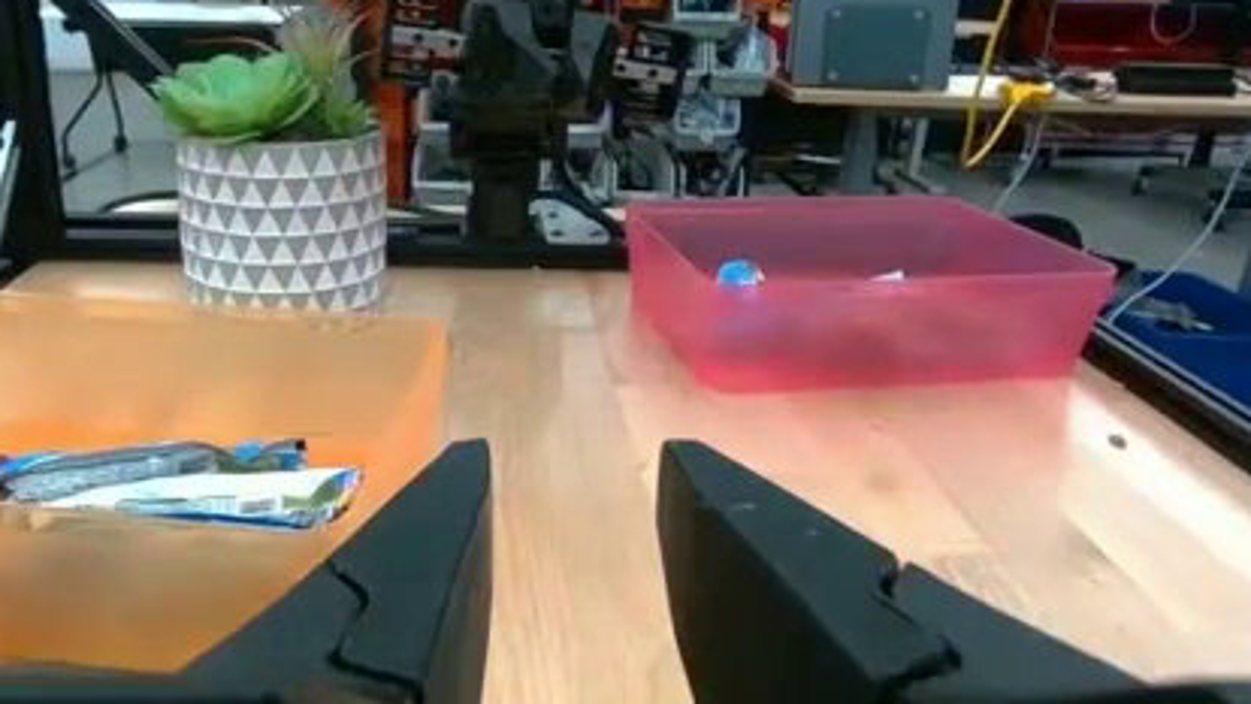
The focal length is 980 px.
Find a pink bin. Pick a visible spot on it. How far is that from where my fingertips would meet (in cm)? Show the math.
Where the fingertips would meet: pixel (576, 481), depth ≈ 10.9 cm
Pink bin: pixel (917, 294), depth ≈ 55.5 cm
Ahead = object depth - fingertip depth = 55.5 - 10.9 = 44.6 cm
Right of the fingertips ≈ 23.8 cm
Down from the fingertips ≈ -3.0 cm
Distance = √(ahead² + right² + down²) = √(44.6² + 23.8² + (-3.0)²) = 50.6 cm
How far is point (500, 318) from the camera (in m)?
0.671
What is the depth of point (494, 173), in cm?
75.0
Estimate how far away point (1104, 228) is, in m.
3.743
